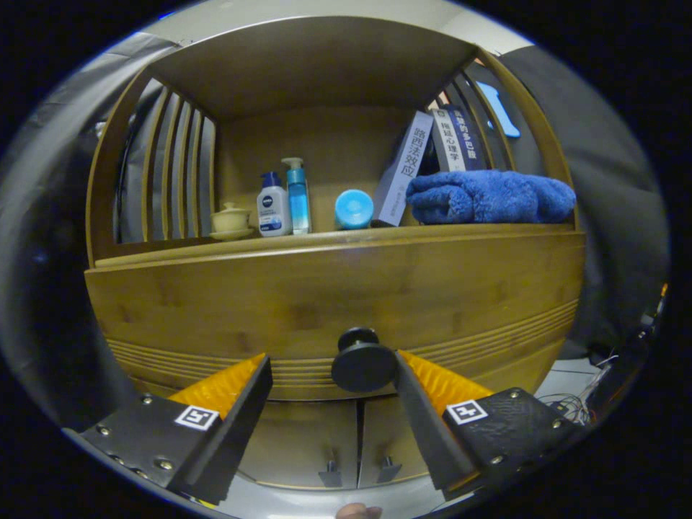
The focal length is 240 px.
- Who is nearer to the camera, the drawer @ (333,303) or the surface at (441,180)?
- the drawer @ (333,303)
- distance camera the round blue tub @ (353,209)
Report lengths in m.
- about 0.180 metres
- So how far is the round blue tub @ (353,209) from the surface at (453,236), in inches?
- about 3.1 inches
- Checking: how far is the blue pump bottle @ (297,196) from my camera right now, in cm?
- about 42.3 centimetres
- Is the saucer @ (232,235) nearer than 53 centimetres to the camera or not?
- yes
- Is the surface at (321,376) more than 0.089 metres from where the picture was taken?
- yes
